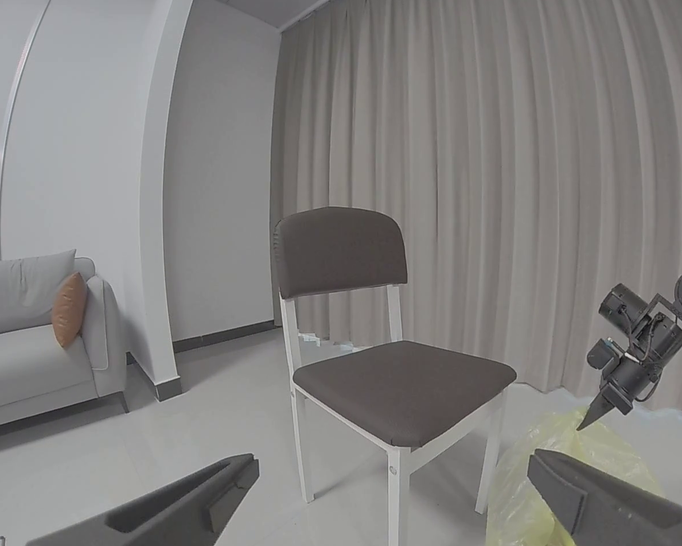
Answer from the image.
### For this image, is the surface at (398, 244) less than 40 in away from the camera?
Yes

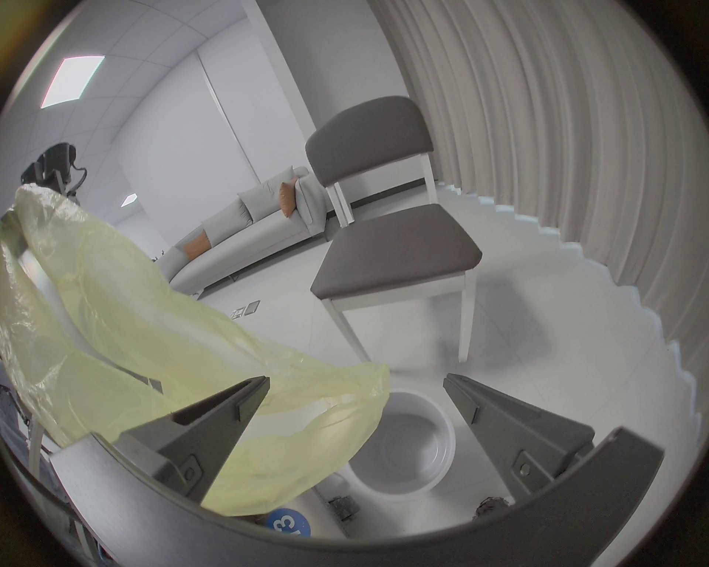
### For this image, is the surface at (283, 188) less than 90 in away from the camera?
Yes

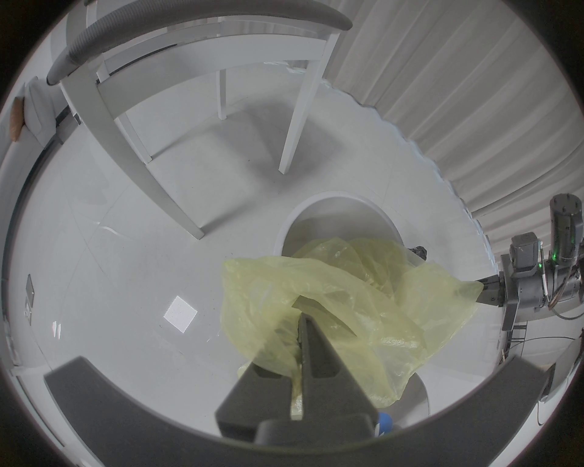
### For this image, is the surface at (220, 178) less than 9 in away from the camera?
No

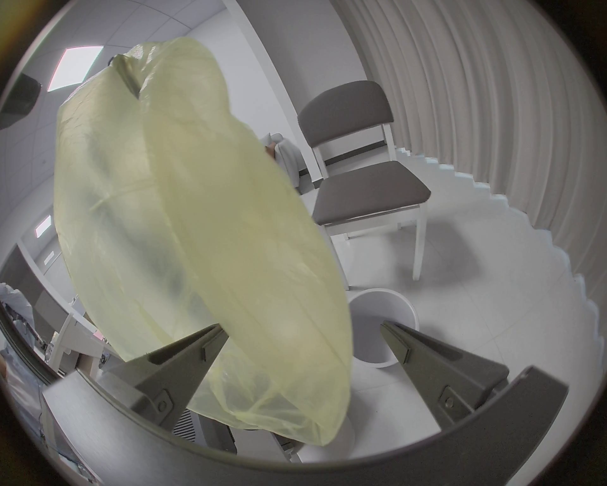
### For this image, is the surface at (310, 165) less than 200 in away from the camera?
Yes

